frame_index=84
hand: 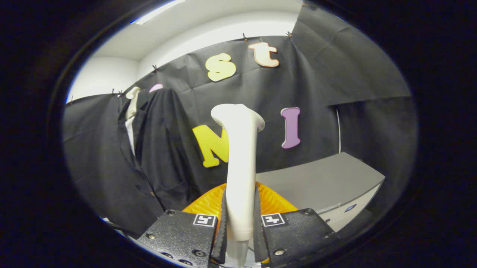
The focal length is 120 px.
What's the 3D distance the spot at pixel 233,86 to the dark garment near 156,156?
approx. 0.605 meters
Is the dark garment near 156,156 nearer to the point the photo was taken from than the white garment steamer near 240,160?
no
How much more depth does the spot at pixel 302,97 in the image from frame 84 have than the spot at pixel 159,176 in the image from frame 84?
approx. 0.368 meters
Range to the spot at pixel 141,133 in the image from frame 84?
approx. 0.293 meters
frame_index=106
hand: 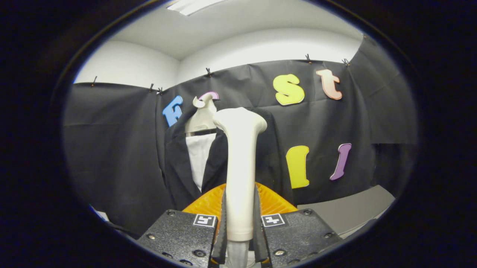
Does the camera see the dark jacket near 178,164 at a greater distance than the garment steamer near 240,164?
yes
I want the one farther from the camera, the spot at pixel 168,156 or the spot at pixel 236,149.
the spot at pixel 168,156
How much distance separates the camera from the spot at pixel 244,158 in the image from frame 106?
approx. 0.126 meters
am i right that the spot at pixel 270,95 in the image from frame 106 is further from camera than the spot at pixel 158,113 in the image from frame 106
no
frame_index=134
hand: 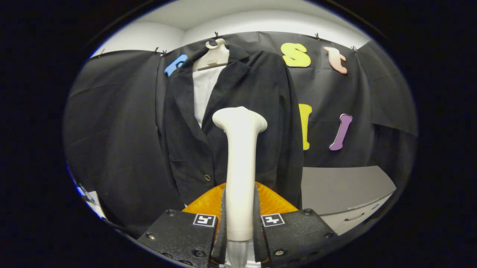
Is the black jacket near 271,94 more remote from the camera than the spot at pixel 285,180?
no
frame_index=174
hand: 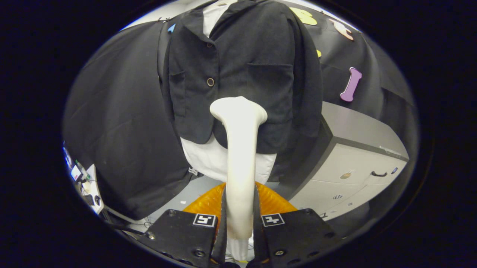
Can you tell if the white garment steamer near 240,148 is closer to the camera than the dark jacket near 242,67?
yes
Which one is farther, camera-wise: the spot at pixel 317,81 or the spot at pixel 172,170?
the spot at pixel 172,170
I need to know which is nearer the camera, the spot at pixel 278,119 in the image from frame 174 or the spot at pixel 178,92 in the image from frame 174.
the spot at pixel 278,119 in the image from frame 174
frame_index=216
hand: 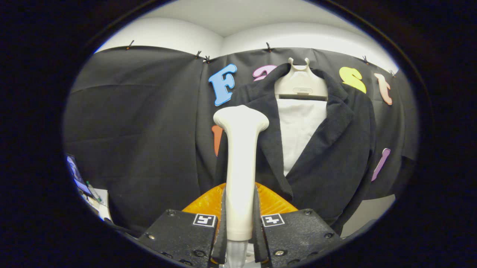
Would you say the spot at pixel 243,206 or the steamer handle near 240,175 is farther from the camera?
the steamer handle near 240,175
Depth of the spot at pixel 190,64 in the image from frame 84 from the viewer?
approx. 0.666 meters
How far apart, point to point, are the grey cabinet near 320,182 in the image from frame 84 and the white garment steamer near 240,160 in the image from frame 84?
approx. 0.342 meters
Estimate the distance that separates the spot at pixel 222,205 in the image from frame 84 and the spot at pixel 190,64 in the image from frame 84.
approx. 0.961 meters
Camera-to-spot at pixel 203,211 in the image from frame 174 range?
approx. 0.075 meters
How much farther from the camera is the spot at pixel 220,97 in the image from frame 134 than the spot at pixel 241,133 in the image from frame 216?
0.113 meters
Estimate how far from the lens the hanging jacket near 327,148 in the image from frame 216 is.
approx. 0.182 meters
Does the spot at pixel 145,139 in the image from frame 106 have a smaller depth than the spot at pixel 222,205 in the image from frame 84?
no
